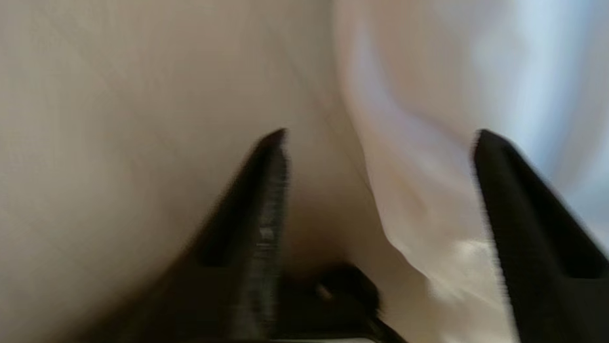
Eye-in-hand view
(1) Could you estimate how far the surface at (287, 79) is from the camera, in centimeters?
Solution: 59.8 centimeters.
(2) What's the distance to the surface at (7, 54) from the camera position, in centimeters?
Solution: 51.7 centimeters.
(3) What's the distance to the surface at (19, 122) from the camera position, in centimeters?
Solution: 55.2 centimeters.
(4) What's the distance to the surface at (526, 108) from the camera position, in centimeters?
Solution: 13.2 centimeters.
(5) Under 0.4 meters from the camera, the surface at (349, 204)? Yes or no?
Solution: No.
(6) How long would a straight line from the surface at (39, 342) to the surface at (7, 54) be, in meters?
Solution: 0.440 meters.
